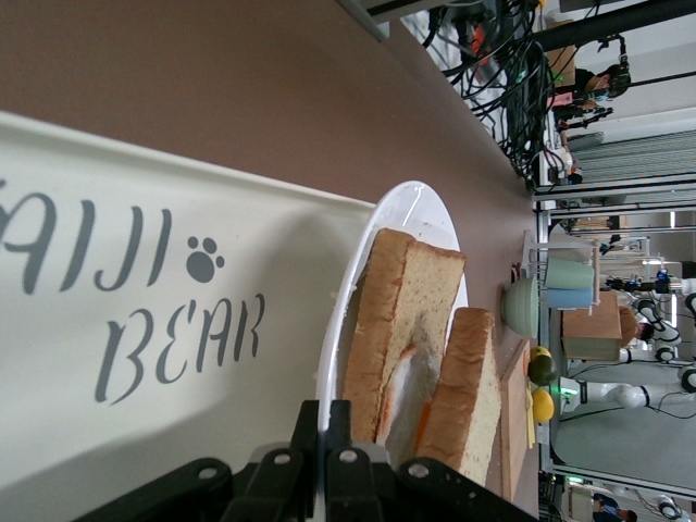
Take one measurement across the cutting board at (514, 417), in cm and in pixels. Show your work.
Real size ≈ 29.0 cm
Endpoints: (514, 496), (515, 351)
Size in pixels = √((515 - 514)² + (496 - 351)²) = 145 px
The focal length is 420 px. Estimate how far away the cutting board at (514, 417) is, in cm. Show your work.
Depth = focal length × real size / size in pixels = 420 × 29.0 / 145 = 84.0 cm
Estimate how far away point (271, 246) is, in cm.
21.8
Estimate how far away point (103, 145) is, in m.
0.14
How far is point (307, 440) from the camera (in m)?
0.13
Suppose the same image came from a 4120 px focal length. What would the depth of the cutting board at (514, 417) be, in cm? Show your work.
Depth = focal length × real size / size in pixels = 4120 × 29.0 / 145 = 824.0 cm
